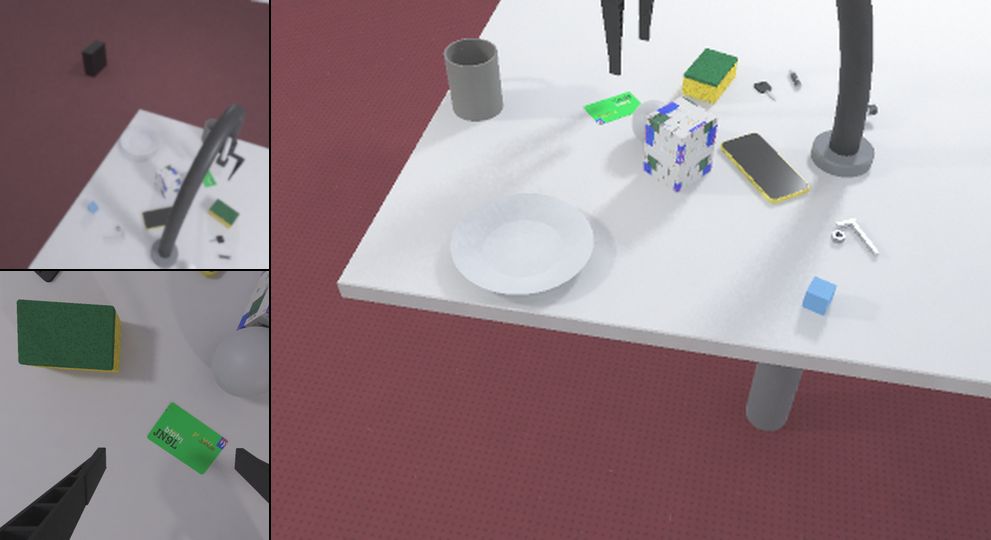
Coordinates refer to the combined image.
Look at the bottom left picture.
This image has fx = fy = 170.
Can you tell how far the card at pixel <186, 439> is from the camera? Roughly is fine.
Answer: 0.21 m
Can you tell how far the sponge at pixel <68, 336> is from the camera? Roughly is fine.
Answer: 0.17 m
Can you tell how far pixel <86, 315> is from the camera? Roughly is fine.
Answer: 0.16 m
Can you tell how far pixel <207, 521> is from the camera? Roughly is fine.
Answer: 0.22 m
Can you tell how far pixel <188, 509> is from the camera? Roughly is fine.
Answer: 0.22 m
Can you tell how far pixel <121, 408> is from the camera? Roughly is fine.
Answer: 0.21 m
